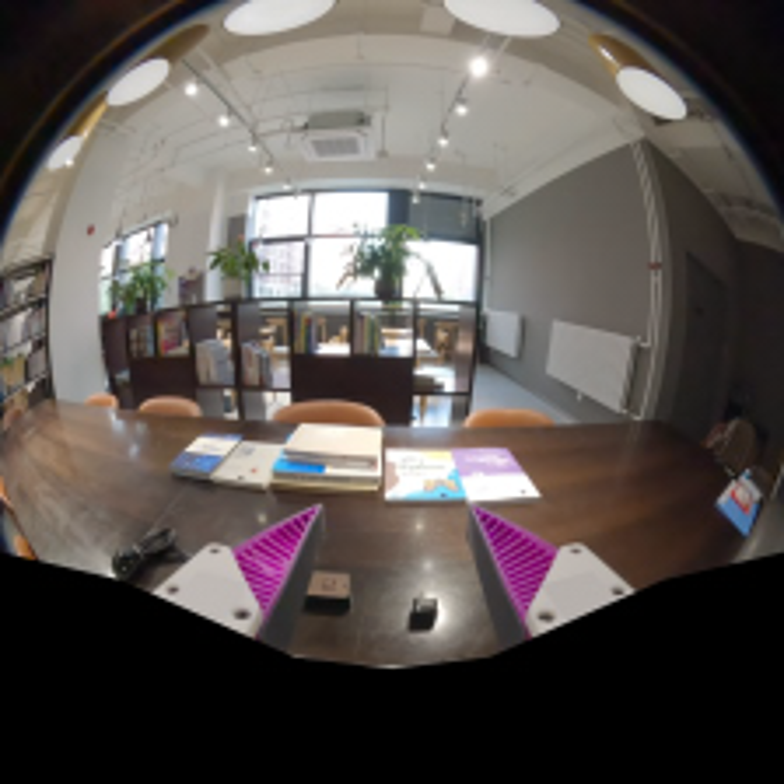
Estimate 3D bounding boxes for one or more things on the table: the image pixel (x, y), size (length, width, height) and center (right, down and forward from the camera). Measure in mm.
small black object: [421, 617]; [42, 37, 33]; [49, 340, 378] mm

